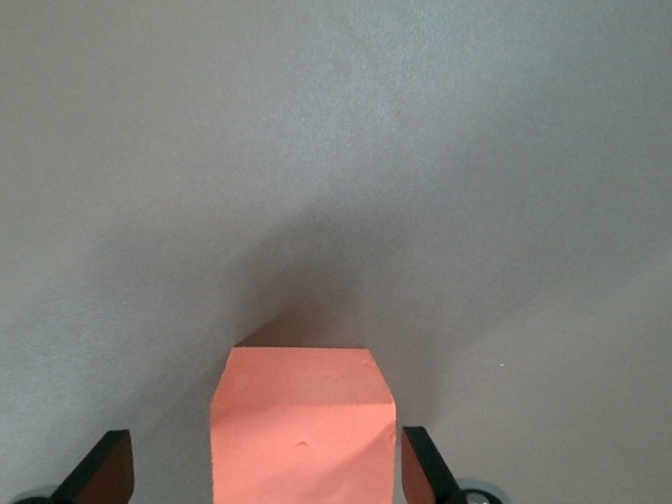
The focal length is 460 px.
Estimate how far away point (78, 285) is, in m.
0.20
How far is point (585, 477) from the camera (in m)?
0.22
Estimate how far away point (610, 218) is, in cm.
20.2
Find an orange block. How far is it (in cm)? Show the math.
Position in the image: (303, 418)
Opposite edges: (212, 449), (394, 449)
Apparent span = 394 - 212 = 182 px
Real span ≈ 6.2 cm
Distance from the camera = focal length · real span / apparent span = 460 · 6.2 / 182 = 15.7 cm
